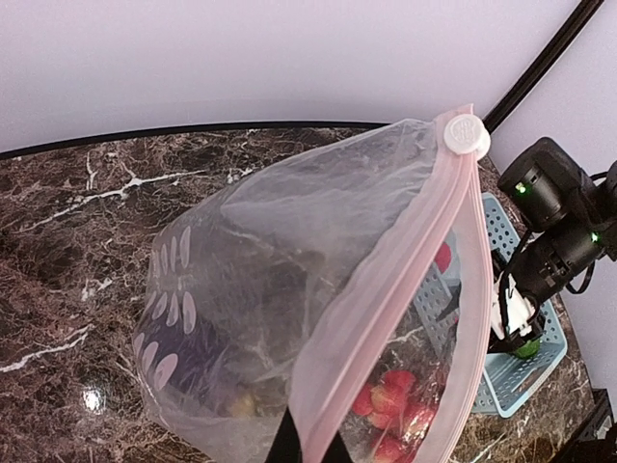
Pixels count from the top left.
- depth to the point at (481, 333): 12cm.
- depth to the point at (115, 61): 36cm.
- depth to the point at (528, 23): 46cm.
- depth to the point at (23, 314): 29cm.
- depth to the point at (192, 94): 46cm.
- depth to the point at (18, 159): 37cm.
